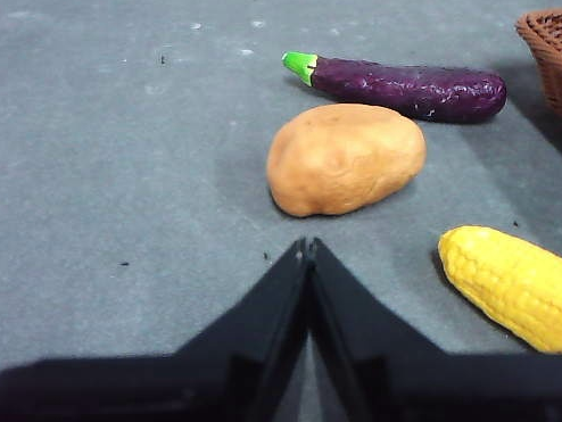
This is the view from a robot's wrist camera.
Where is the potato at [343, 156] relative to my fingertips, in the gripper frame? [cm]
right 1.9, down 2.6, forward 13.9
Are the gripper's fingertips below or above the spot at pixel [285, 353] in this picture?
above
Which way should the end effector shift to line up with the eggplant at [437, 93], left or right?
right
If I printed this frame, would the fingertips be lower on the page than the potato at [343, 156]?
yes
